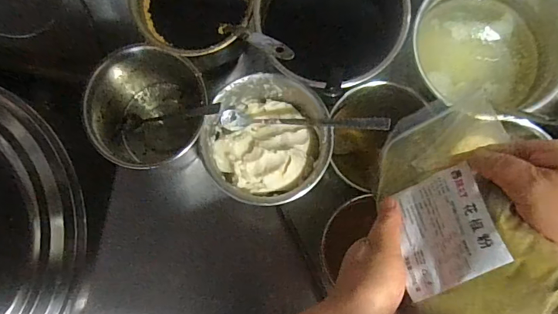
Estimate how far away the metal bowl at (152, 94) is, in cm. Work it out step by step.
Edge pixels: (82, 102), (208, 102)
True span ≈ 15.5 cm
Span in pixels = 208 - 82 = 126 px
Focal length ≈ 410 px
Distance = focal length * true span / span in pixels = 410 * 15.5 / 126 = 50.4 cm
